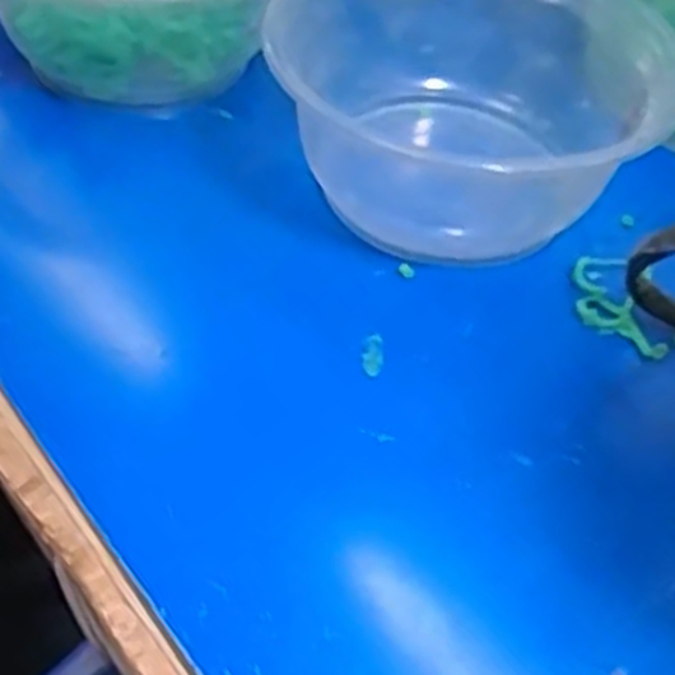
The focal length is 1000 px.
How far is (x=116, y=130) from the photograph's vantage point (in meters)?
0.393

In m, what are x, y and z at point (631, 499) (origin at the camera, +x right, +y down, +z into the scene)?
(0.082, 0.046, 0.286)

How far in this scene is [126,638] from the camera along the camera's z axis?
243mm

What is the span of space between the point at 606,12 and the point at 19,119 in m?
0.239

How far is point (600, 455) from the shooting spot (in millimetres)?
296

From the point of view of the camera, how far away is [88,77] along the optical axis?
37.8 centimetres

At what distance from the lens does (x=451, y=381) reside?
307 mm

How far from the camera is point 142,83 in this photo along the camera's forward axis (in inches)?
15.01

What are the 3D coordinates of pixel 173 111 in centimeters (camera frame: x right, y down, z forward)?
(-6.4, -8.9, 38.8)

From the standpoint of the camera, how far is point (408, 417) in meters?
0.295

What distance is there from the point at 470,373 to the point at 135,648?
130mm

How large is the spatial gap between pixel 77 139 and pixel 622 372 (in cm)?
23.4

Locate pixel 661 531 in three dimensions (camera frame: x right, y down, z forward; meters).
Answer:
(0.088, 0.053, 0.279)

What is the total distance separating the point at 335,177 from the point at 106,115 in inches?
4.16

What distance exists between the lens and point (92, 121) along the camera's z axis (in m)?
0.395

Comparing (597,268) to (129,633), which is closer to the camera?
(129,633)

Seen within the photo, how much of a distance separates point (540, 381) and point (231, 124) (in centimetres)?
15.9

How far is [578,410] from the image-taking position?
30.5cm

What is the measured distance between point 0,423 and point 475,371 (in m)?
0.143
